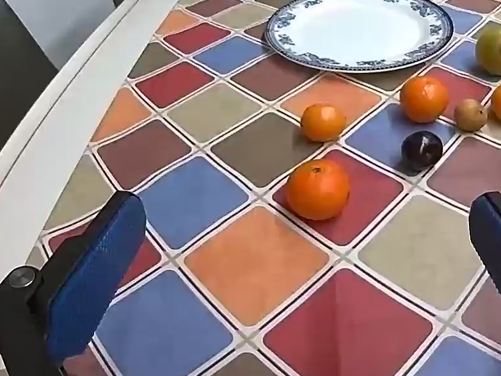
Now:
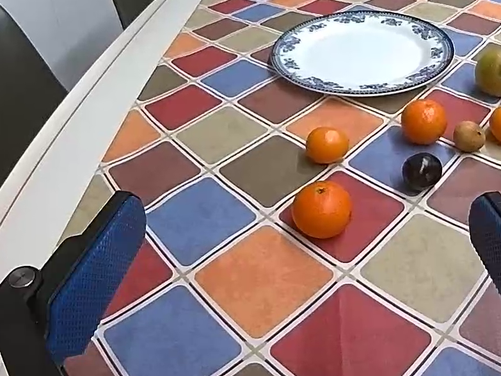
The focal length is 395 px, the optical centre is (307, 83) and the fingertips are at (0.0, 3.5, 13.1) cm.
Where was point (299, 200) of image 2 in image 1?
[293, 180]
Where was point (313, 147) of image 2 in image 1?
[309, 124]
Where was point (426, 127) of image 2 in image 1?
[426, 105]
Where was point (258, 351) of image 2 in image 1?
[251, 340]
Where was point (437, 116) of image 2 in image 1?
[438, 93]
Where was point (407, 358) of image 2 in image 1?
[407, 347]
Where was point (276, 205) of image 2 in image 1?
[269, 185]
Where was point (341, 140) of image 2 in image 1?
[338, 117]
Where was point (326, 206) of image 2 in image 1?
[323, 186]
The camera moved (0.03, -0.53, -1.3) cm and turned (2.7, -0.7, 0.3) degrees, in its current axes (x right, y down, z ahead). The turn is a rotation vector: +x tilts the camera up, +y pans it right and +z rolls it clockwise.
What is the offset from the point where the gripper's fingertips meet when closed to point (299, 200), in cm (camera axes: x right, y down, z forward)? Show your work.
In image 1: (293, 180)
Lens distortion: small
With the camera's turn undone = (293, 180) rotated by (-2.7, 0.7, -0.3) degrees = (298, 200)
Parallax in x = 298 - 299 = -1 px, too small to triangulate
Depth by eye ≈ 25.3 cm
Right of the camera ≈ -0.6 cm
Down from the camera ≈ 7.8 cm
Offset = (right, down, depth) - fingertips = (-0.6, 7.8, 25.3) - (0.0, 3.5, 13.1) = (-0.6, 4.3, 12.2) cm
Between the fingers? no
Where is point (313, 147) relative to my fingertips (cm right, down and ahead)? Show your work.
In image 1: (309, 124)
Lens distortion: small
With the camera's turn undone = (309, 124) rotated by (-2.7, 0.7, -0.3) degrees = (314, 143)
Parallax in y = 143 - 147 = -4 px, too small to triangulate
Depth by eye ≈ 31.0 cm
Right of the camera = (x - centre x) * depth / focal length = (313 - 307) * 31.0 / 395 = 0.5 cm
Down from the camera = (y - centre y) * depth / focal length = (147 - 83) * 31.0 / 395 = 5.0 cm
Offset = (right, down, depth) - fingertips = (0.5, 5.0, 31.0) - (0.0, 3.5, 13.1) = (0.5, 1.5, 17.9) cm
Between the fingers? no
